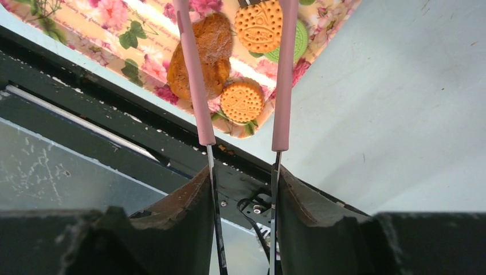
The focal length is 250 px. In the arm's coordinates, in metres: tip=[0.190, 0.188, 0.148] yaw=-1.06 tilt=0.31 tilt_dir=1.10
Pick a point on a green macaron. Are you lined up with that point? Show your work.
Green macaron: at (304, 36)
Going straight down, the gripper lands at: (267, 77)
Error right in the image ~ 0.033 m
Error up in the image ~ 0.045 m
Image right, in the arm's axes = (cos(yaw), sin(yaw)) = (cos(-1.06), sin(-1.06)) = (0.489, -0.872)
Image up, in the arm's axes = (-sin(yaw), cos(yaw)) = (0.872, 0.489)
Move = error right * image right + error up * image up = 0.033 * (0.489, -0.872) + 0.045 * (0.872, 0.489) = (0.055, -0.007) m
Target = tip + move = (0.190, 0.188) + (0.055, -0.007) = (0.245, 0.181) m
Distance to move = sqrt(0.055**2 + (-0.007)**2) = 0.055 m
Lined up (within 0.02 m)? 0.055 >= 0.02, so no
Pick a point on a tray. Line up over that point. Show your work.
Tray: at (122, 31)
Going straight down, the gripper lands at: (267, 77)
Error right in the image ~ -0.152 m
Error up in the image ~ 0.044 m
Image right, in the arm's axes = (cos(yaw), sin(yaw)) = (cos(-1.06), sin(-1.06)) = (0.489, -0.872)
Image up, in the arm's axes = (-sin(yaw), cos(yaw)) = (0.872, 0.489)
Move = error right * image right + error up * image up = -0.152 * (0.489, -0.872) + 0.044 * (0.872, 0.489) = (-0.036, 0.154) m
Target = tip + move = (0.190, 0.188) + (-0.036, 0.154) = (0.154, 0.342) m
Distance to move = sqrt((-0.036)**2 + 0.154**2) = 0.158 m
Lined up to begin with (within 0.02 m)? 0.158 >= 0.02, so no
